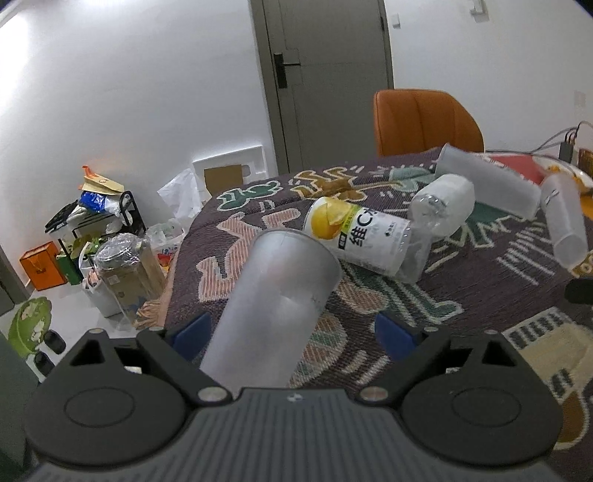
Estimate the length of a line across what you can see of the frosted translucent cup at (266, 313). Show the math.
True size ≈ 6.7 cm
Edge pixels: (230, 295), (310, 335)
Size in the image = √((310 − 230)² + (335 − 295)²) = 89 px
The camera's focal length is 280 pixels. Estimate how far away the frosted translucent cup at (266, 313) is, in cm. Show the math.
Depth = focal length × true size / size in the image = 280 × 6.7 / 89 = 21.1 cm
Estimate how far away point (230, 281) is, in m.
0.297
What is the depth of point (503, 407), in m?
0.042
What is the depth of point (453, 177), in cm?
31.5
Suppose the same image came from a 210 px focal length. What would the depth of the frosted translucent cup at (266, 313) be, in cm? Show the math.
Depth = focal length × true size / size in the image = 210 × 6.7 / 89 = 15.8 cm
